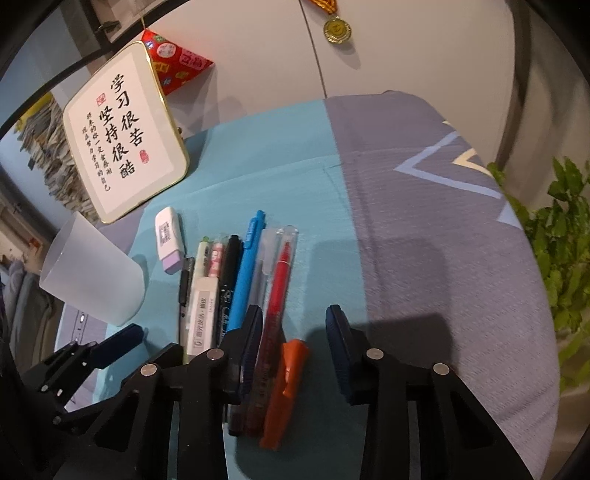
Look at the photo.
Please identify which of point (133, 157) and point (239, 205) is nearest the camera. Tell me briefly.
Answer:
Closer: point (239, 205)
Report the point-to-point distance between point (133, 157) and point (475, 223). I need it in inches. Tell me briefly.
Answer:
Somewhere around 15.4 inches.
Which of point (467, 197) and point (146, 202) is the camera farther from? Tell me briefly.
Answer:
I think point (146, 202).
